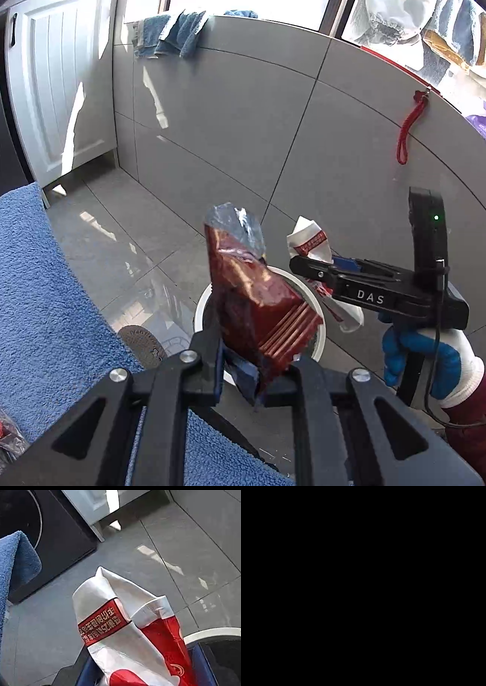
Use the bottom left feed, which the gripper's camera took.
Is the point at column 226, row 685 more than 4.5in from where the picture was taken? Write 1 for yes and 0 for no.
0
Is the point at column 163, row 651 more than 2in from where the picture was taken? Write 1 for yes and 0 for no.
1
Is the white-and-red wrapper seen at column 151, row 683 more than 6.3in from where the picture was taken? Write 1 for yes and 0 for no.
0
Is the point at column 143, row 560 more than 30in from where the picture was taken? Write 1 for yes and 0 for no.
1
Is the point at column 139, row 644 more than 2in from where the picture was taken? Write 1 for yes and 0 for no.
1
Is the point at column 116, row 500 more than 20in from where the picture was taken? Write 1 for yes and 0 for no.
1
